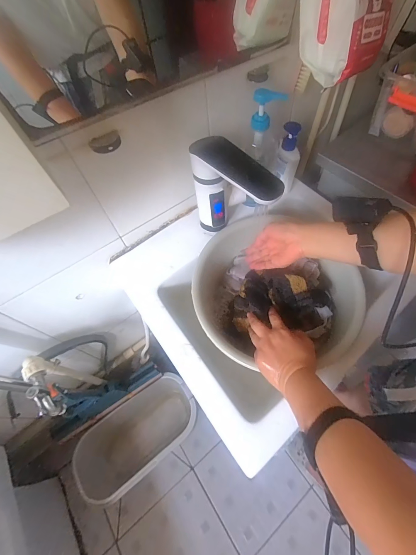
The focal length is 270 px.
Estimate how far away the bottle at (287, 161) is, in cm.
63.1
